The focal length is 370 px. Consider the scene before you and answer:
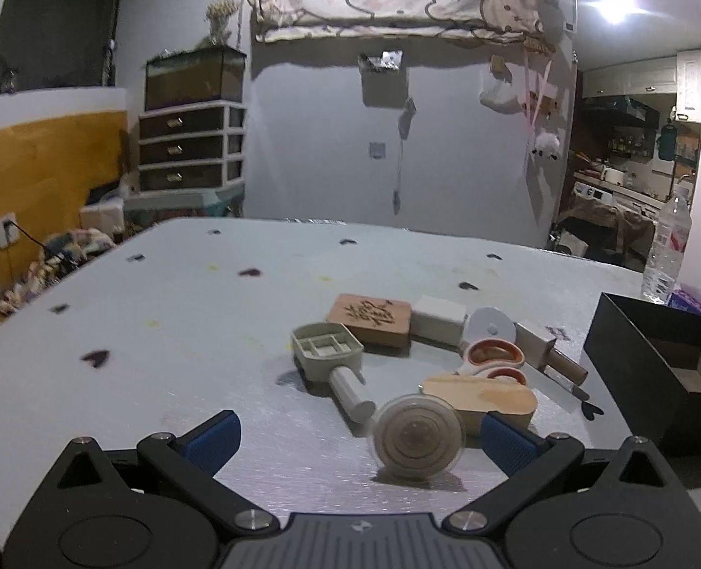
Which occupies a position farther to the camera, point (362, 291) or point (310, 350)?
point (362, 291)

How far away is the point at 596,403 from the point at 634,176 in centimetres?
323.4

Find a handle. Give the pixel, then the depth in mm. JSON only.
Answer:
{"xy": [351, 394], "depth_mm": 238}

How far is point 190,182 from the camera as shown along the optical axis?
1040 millimetres

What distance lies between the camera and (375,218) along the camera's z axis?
4.111ft

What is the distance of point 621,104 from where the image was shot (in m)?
1.986

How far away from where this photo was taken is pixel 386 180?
120.2cm

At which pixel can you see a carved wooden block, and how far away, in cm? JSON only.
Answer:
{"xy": [370, 319], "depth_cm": 32.9}

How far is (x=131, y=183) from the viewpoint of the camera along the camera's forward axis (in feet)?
3.712

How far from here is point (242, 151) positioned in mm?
1195

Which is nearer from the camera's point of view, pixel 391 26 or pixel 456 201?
pixel 391 26

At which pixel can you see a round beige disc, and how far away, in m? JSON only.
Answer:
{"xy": [416, 435], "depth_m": 0.188}

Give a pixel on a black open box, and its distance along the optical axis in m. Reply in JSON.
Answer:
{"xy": [653, 362], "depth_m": 0.205}

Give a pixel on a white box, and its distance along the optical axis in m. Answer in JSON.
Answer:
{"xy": [437, 319], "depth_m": 0.328}

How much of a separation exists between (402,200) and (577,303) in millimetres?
842

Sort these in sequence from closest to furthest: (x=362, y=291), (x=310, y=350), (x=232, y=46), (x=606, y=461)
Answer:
(x=606, y=461) < (x=310, y=350) < (x=362, y=291) < (x=232, y=46)

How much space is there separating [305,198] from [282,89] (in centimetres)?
40.6

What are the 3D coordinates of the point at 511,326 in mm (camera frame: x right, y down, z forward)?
(151, 37, 319)

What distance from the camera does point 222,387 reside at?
25.7 cm

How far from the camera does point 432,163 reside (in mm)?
1159

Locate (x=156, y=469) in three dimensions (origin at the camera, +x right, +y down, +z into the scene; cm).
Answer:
(-4.7, 4.3, 7.0)

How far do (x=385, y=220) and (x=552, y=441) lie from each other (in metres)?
1.198
